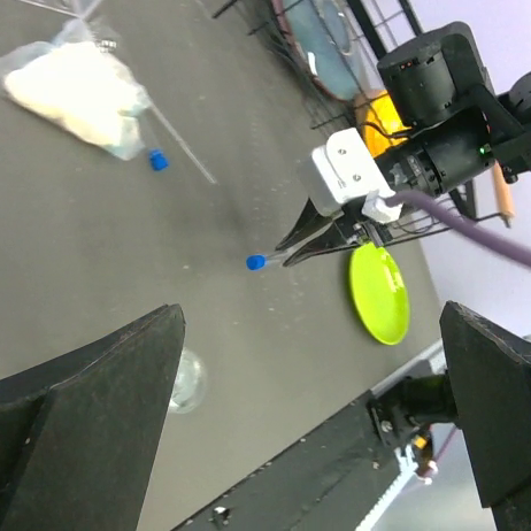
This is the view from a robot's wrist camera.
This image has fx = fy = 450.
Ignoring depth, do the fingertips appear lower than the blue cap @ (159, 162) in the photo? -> Yes.
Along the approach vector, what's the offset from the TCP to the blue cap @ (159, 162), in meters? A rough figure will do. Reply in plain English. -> Looking down the gripper's axis, the fingertips are behind the blue cap @ (159, 162) by 0.24 meters.
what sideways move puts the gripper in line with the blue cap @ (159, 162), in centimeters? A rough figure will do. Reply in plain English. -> I need to move sideways to line up with the blue cap @ (159, 162), and the move is 14 centimeters to the left.
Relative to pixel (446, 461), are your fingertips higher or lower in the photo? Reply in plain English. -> In the photo, the fingertips appear higher than pixel (446, 461).
